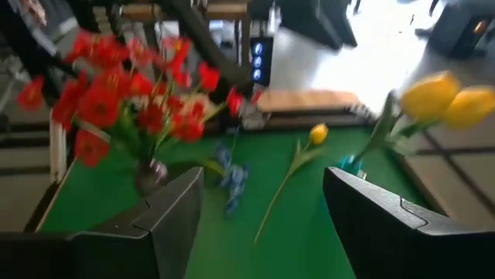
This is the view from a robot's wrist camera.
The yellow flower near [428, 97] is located 0.195 m from the end effector's fingertips.
